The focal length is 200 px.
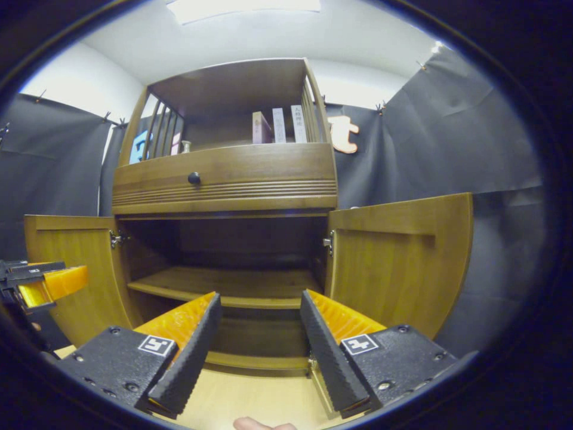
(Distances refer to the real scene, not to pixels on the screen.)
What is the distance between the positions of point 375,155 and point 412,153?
257mm

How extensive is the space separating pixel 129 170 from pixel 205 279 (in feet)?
1.34

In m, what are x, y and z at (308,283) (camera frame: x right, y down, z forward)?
(0.066, 0.216, 0.501)

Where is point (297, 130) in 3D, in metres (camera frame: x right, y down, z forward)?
(0.051, -0.353, 0.646)

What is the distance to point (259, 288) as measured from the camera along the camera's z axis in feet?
1.51

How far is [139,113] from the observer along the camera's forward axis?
0.37m

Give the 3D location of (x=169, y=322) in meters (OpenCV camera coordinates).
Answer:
(-0.063, 0.070, 0.077)

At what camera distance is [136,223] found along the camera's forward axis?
42.7 centimetres

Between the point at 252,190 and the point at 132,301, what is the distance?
48.8 cm

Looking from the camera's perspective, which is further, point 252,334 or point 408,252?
point 252,334

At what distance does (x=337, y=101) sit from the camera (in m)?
1.09

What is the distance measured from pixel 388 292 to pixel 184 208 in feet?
1.21

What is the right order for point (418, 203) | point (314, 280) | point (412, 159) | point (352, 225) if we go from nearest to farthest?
point (418, 203) < point (352, 225) < point (314, 280) < point (412, 159)

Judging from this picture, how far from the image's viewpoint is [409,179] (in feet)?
2.90

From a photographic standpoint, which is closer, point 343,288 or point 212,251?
point 343,288

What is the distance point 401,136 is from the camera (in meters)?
0.88

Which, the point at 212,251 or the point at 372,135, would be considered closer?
the point at 212,251

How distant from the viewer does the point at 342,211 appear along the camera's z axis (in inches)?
11.80

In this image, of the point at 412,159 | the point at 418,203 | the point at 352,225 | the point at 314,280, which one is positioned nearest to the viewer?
the point at 418,203

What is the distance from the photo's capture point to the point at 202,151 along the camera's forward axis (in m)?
0.35

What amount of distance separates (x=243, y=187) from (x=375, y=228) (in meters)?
0.24

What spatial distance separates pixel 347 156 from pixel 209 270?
98.1 centimetres

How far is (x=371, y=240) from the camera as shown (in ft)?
0.76
